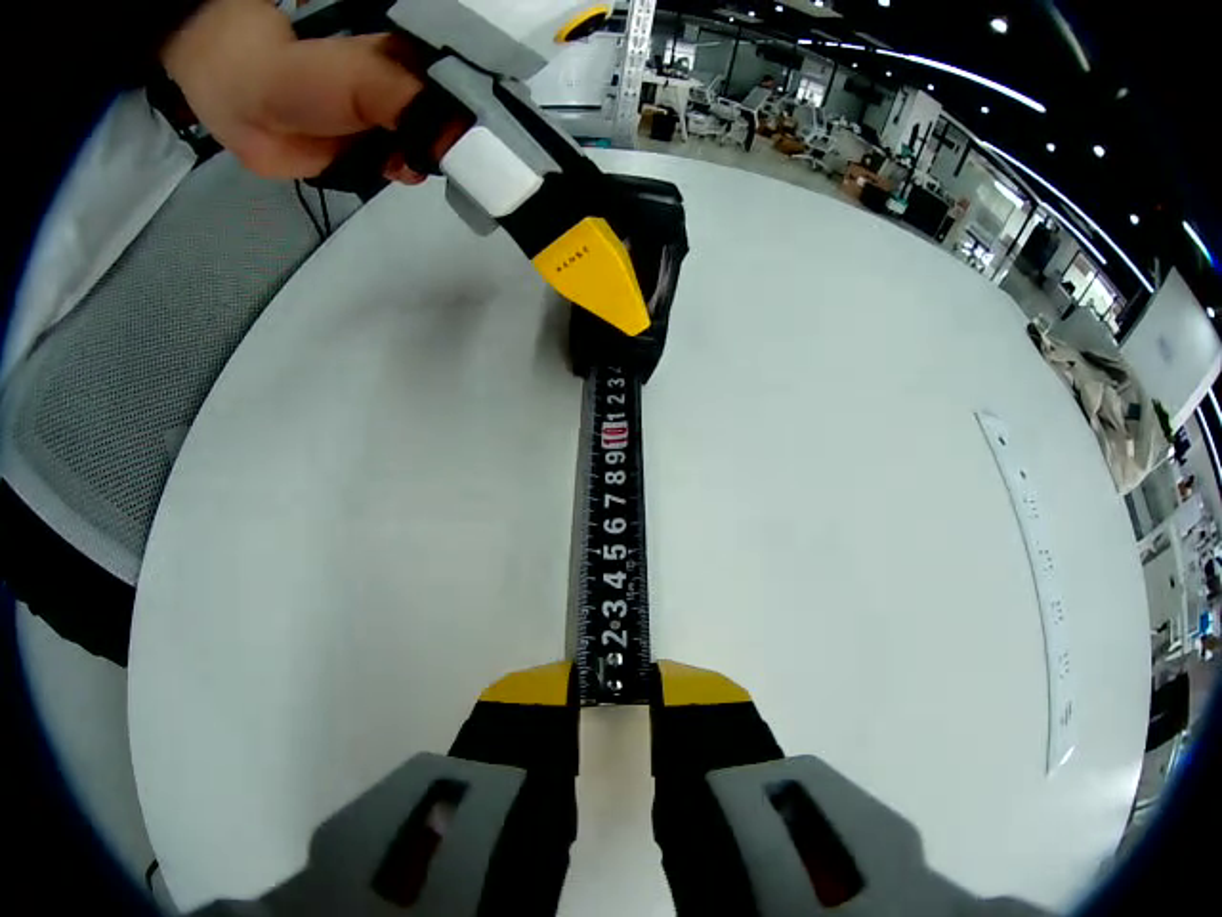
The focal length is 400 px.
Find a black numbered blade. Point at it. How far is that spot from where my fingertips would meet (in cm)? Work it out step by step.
Where the fingertips would meet: pixel (630, 657), depth ~ 12.5 cm
Black numbered blade: pixel (613, 577), depth ~ 12.6 cm
Forward = object depth - fingertip depth = 12.6 - 12.5 = 0.1 cm
Right of the fingertips ~ -0.5 cm
Down from the fingertips ~ -2.8 cm
Straight-line distance = sqrt(forward**2 + right**2 + down**2) = sqrt(0.1**2 + (-0.5)**2 + (-2.8)**2) = 2.8 cm
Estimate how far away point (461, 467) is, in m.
0.16
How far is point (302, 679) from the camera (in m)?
0.10
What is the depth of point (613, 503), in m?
0.14
